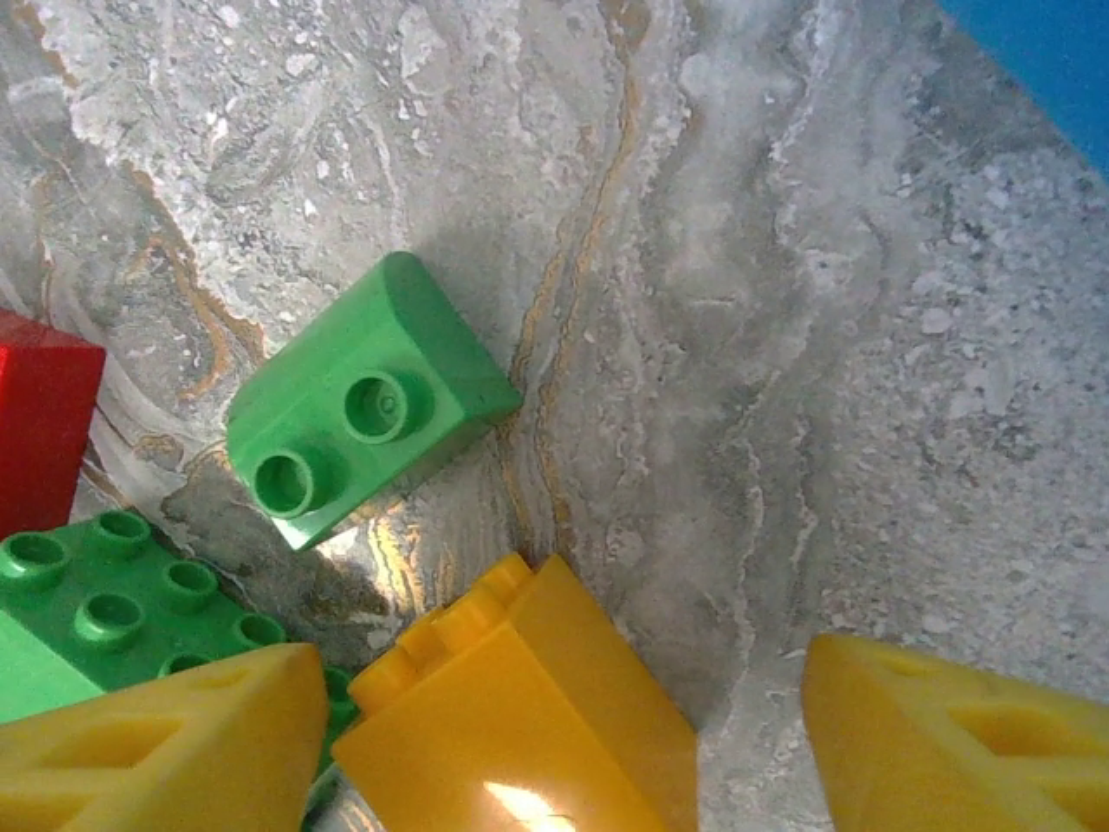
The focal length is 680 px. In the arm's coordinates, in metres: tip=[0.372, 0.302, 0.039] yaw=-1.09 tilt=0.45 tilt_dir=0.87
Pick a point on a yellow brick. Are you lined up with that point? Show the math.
Yellow brick: at (520, 746)
Spot straight below the gripper: (564, 673)
Offset right in the picture ≈ -0.004 m
Offset up in the picture ≈ -0.005 m
Picture right, in the arm's axes = (cos(yaw), sin(yaw)) = (cos(-1.09), sin(-1.09)) = (0.462, -0.887)
Picture up, in the arm's axes = (-sin(yaw), cos(yaw)) = (0.887, 0.462)
Move = offset right * picture right + offset up * picture up = -0.004 * (0.462, -0.887) + (-0.005) * (0.887, 0.462) = (-0.006, 0.001) m
Target = tip + move = (0.372, 0.302) + (-0.006, 0.001) = (0.366, 0.303) m
Length of the move = sqrt((-0.006)^2 + 0.001^2) = 0.006 m
Lined up (within 0.02 m)? 0.006 < 0.02, so yes
